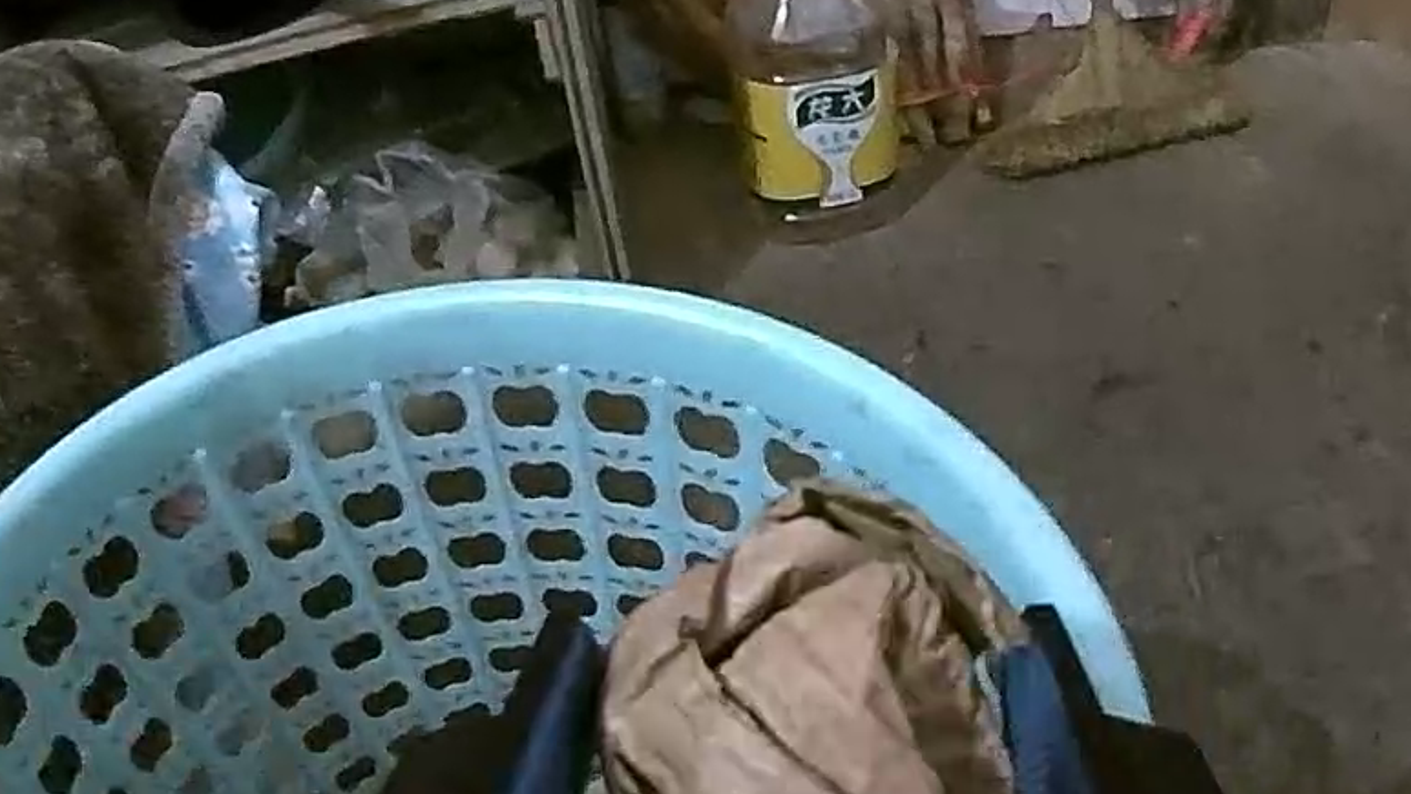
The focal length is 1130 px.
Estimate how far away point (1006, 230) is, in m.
1.125
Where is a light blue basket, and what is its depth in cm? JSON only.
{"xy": [309, 544], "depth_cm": 27.4}
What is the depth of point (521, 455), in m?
0.279
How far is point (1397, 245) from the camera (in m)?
1.076
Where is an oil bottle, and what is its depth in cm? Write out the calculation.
Location: (805, 26)
Endpoints: (739, 60), (887, 46)
Size in the image = √((887 − 739)² + (60 − 46)²) = 149 px
Physical size ≈ 14.3 cm
Distance from the camera = focal length × physical size / size in the image = 1130 × 14.3 / 149 = 108.4 cm
